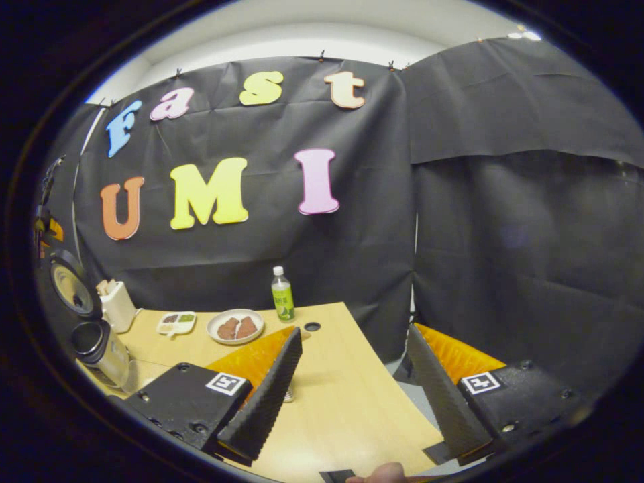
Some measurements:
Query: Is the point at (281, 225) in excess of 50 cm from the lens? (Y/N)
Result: Y
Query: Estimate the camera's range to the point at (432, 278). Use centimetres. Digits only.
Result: 88
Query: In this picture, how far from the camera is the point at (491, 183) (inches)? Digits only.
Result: 21
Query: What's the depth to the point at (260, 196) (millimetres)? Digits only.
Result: 861
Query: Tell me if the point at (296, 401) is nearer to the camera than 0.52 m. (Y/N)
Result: Y
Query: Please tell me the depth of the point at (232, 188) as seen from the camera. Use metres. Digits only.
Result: 0.84
